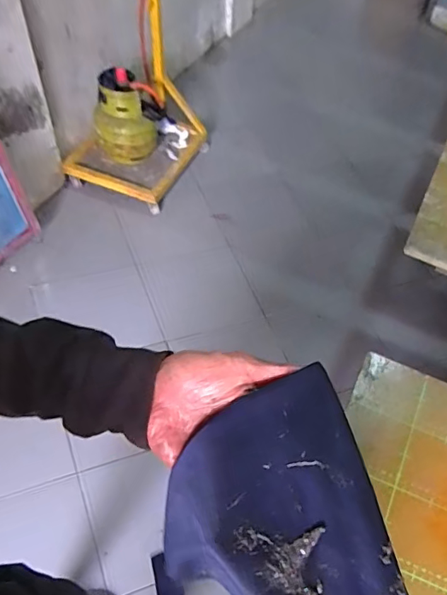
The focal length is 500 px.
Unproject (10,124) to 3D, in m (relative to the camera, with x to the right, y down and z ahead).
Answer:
(-0.700, -0.544, 1.930)

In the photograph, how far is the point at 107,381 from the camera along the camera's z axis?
360 mm

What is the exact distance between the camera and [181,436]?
0.35 m

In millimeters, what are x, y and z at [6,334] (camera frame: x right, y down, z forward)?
(-151, 32, 375)

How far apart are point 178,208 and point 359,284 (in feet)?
2.65

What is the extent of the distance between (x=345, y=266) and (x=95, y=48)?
50.78 inches

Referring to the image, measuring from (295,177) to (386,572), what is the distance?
2236mm

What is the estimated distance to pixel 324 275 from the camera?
2.08 meters

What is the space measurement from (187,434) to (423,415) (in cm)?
45.1

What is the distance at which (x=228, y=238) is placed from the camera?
217.8 cm

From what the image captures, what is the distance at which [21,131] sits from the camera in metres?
1.97

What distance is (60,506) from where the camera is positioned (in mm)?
1406

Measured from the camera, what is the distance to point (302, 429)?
1.092 feet

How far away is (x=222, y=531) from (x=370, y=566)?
9.8 centimetres

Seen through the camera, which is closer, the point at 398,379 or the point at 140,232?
the point at 398,379

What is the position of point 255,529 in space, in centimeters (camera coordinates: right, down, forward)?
(2.1, 15.1, 29.8)

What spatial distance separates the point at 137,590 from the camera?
49.53 inches

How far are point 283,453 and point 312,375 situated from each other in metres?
0.06

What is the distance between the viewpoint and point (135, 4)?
6.883ft
